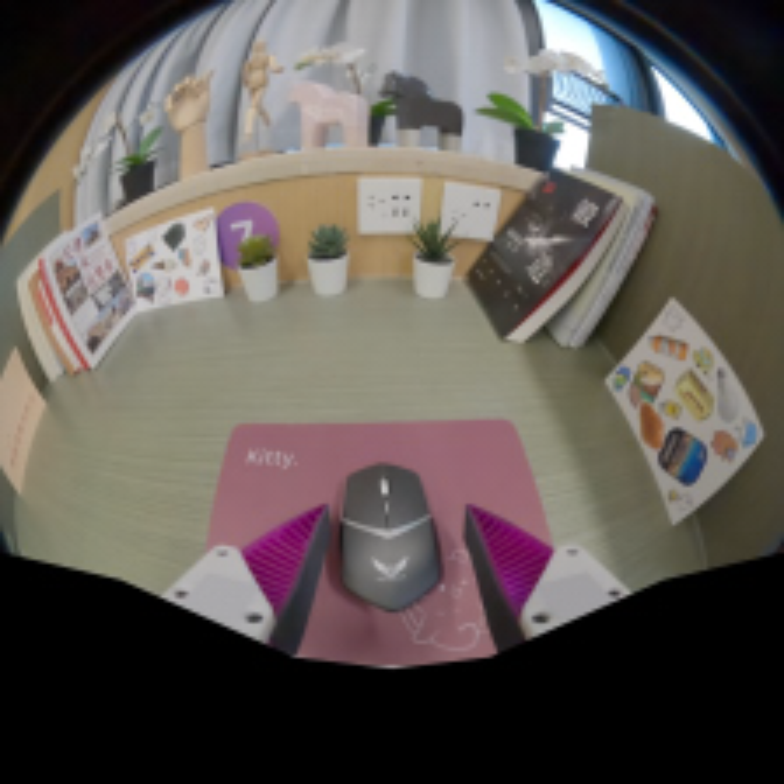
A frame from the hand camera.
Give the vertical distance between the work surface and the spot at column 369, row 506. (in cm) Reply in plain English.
Measured up from the work surface, the spot at column 369, row 506 is at 3.0 cm.
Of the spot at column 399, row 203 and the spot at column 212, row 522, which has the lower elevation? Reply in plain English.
Of the spot at column 399, row 203 and the spot at column 212, row 522, the spot at column 212, row 522 is lower.
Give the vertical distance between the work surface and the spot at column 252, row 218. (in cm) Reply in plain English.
Measured up from the work surface, the spot at column 252, row 218 is at 11.7 cm.
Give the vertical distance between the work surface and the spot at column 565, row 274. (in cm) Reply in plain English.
Relative to the work surface, the height of the spot at column 565, row 274 is 10.4 cm.
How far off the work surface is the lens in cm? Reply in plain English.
The lens's height over the work surface is 21.5 cm.
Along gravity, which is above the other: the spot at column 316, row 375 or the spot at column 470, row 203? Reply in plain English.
Of the spot at column 316, row 375 and the spot at column 470, row 203, the spot at column 470, row 203 is higher.
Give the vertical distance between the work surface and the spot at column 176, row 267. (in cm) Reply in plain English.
Relative to the work surface, the height of the spot at column 176, row 267 is 6.6 cm.
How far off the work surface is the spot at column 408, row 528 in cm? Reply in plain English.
Relative to the work surface, the height of the spot at column 408, row 528 is 3.4 cm.
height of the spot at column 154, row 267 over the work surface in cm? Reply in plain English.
Relative to the work surface, the height of the spot at column 154, row 267 is 7.7 cm.
